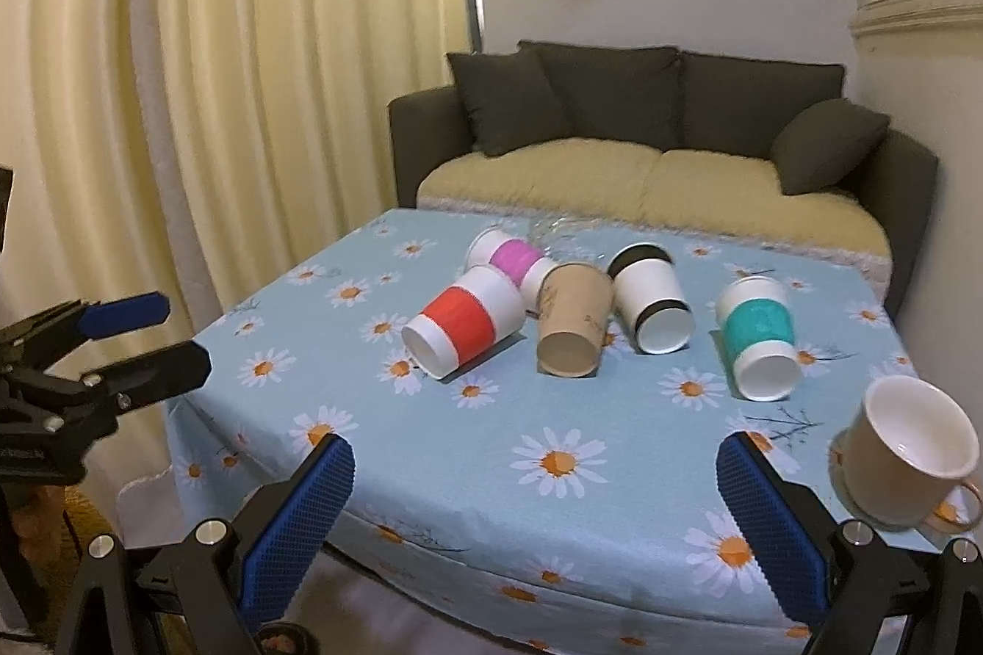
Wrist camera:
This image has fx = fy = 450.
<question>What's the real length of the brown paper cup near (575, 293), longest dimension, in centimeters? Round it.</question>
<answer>It's 10 cm long.</answer>
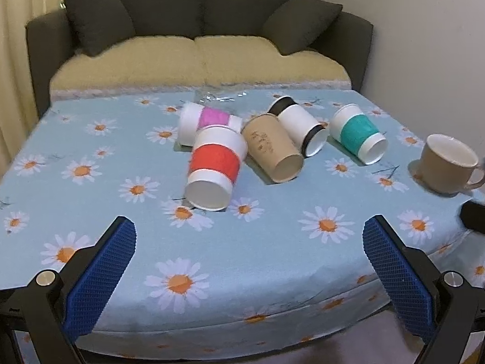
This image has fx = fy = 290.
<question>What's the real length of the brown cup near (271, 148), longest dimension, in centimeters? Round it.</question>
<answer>It's 10 cm long.</answer>
